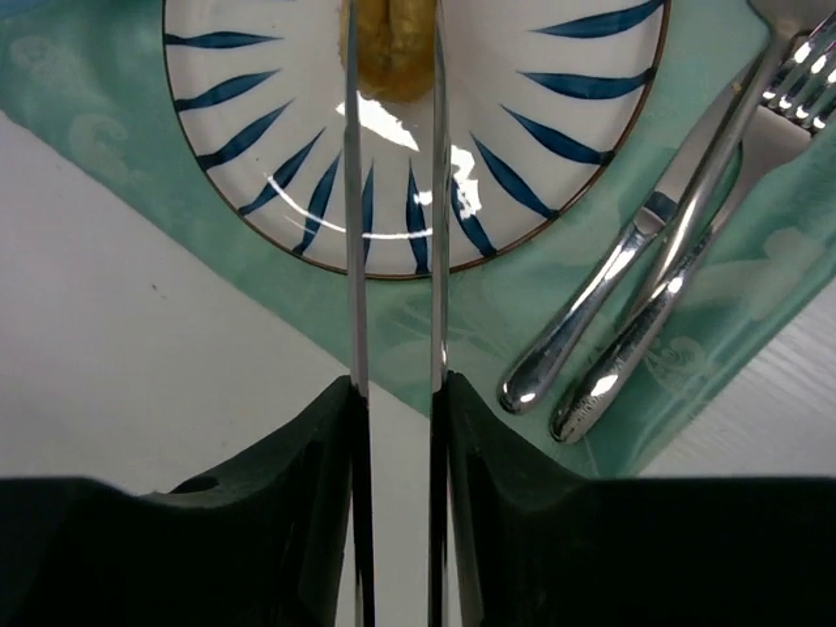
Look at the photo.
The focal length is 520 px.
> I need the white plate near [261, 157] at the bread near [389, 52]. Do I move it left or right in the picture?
right
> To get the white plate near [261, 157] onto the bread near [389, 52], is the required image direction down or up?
up
